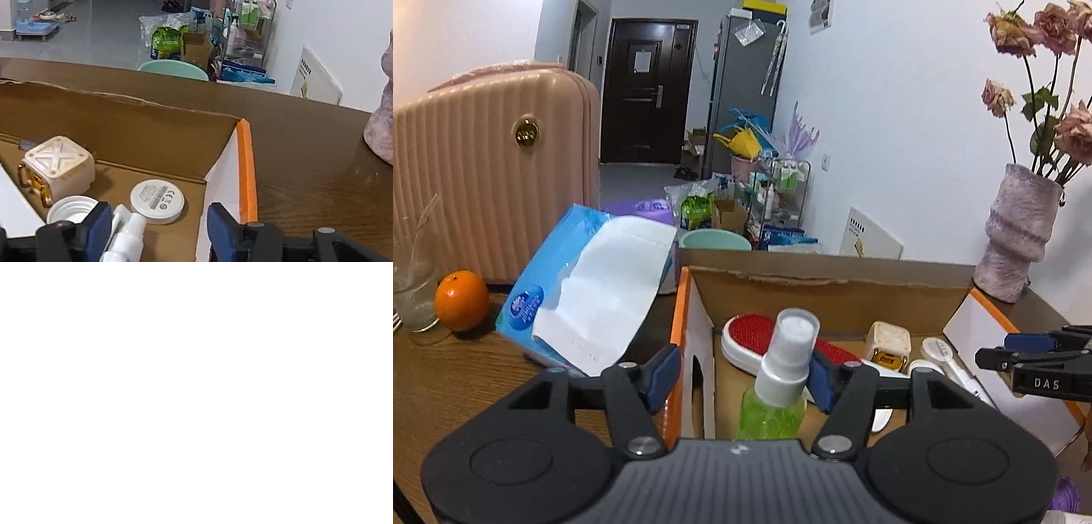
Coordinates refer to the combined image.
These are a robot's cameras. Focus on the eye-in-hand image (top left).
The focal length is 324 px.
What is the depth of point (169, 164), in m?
0.26
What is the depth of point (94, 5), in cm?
368.8
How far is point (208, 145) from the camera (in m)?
0.25
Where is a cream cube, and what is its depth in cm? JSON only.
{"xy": [59, 168], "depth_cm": 22.2}
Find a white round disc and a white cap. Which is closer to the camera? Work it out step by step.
White round disc: at (157, 201), depth ≈ 23.8 cm
White cap: at (72, 210), depth ≈ 21.2 cm
Compare the depths: 21.2 < 23.8
Answer: white cap
